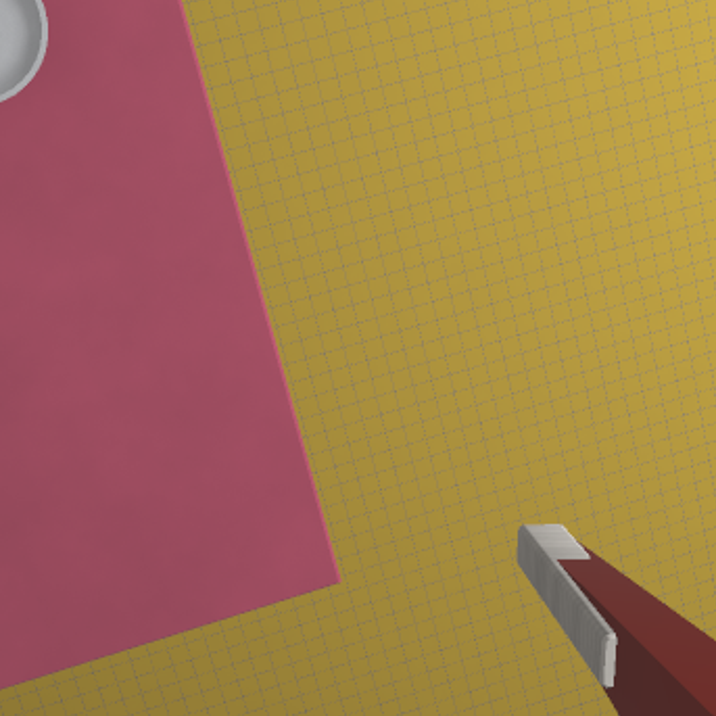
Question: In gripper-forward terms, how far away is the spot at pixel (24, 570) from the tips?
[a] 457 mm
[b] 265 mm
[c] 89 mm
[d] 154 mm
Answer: b

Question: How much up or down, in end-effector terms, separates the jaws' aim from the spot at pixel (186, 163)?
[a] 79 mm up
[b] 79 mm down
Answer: a

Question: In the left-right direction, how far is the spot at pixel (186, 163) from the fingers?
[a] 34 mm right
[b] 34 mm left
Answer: b

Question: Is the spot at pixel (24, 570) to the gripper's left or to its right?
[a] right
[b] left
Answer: b

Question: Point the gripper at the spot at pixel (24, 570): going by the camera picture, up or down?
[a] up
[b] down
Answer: b

